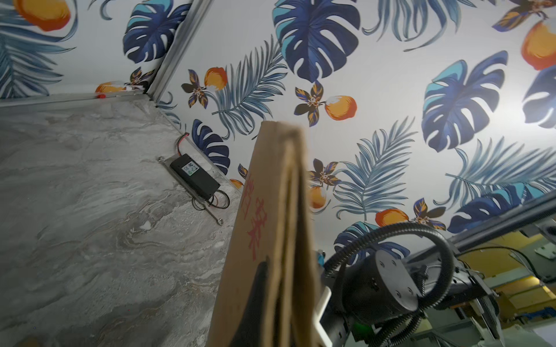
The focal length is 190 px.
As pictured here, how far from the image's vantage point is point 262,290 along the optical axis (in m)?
0.07

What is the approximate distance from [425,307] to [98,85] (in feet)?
2.64

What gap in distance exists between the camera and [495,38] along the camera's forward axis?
17.43 inches

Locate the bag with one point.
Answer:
(271,210)

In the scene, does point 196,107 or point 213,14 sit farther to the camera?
point 196,107

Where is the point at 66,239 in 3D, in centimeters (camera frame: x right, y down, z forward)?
(-33.6, 11.5, 31.4)

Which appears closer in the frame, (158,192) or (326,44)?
(158,192)

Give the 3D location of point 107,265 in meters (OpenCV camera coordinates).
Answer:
(-0.284, 0.163, 0.332)

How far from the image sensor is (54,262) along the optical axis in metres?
0.29

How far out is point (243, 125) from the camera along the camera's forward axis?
0.68 meters

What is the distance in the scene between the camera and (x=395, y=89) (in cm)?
52.6

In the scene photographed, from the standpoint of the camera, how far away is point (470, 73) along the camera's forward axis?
0.47m

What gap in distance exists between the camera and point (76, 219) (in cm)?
33.8

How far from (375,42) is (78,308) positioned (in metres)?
0.77

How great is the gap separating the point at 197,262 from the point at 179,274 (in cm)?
4.6

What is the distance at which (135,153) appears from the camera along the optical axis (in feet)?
1.63

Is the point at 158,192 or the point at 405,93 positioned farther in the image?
the point at 405,93

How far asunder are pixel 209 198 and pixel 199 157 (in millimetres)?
164
